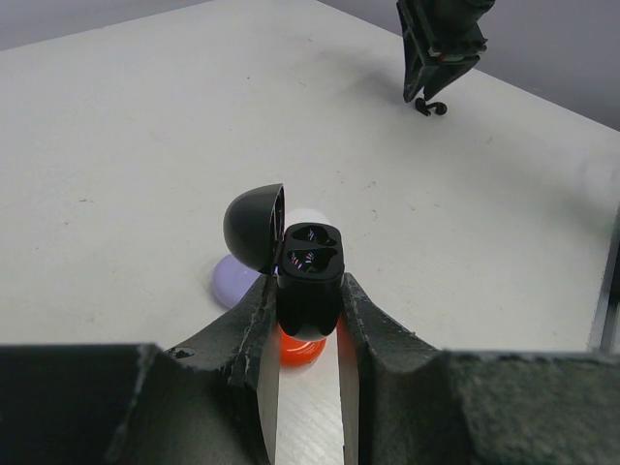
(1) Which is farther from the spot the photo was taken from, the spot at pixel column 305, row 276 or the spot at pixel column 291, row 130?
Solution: spot at pixel column 291, row 130
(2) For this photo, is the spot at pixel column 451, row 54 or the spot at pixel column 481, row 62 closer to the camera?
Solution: spot at pixel column 451, row 54
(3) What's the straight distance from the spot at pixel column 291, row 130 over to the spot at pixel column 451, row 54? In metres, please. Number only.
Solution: 0.205
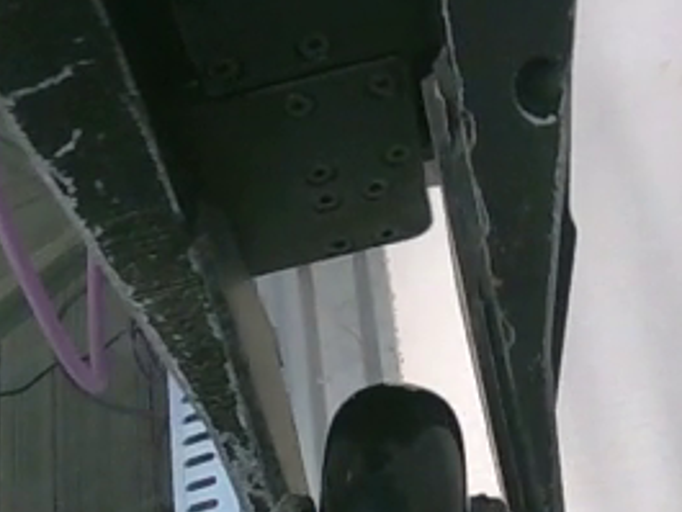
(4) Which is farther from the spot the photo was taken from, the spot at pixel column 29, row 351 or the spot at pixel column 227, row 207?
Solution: spot at pixel column 29, row 351
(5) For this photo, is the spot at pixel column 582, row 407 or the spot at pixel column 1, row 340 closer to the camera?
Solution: spot at pixel column 582, row 407
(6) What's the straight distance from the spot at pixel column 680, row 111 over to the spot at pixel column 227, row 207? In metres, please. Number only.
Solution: 0.286
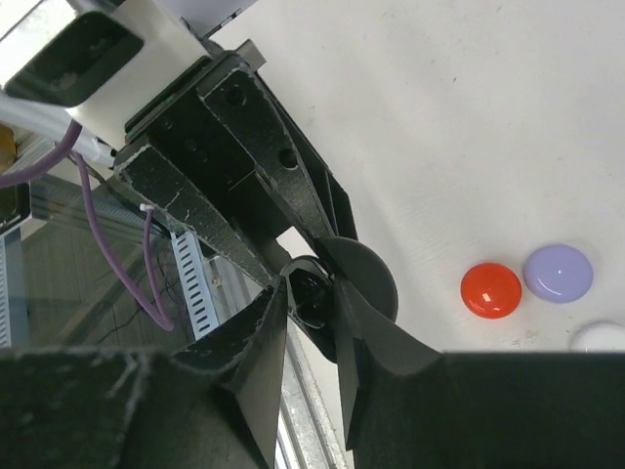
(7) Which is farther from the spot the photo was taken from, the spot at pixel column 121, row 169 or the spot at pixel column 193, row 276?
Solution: spot at pixel column 193, row 276
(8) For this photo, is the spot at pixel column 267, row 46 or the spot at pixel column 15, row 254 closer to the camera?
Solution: spot at pixel column 267, row 46
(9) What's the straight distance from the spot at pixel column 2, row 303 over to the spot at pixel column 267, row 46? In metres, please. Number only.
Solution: 0.578
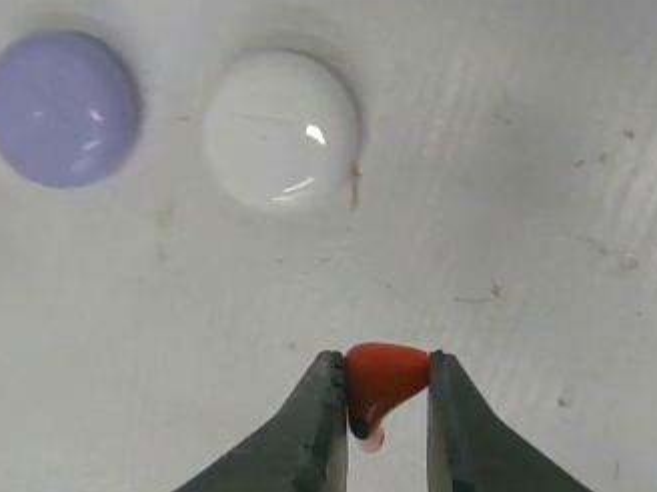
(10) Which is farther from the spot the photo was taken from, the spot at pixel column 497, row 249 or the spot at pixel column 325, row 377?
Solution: spot at pixel column 497, row 249
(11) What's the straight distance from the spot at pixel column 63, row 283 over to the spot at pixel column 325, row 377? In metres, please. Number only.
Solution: 0.187
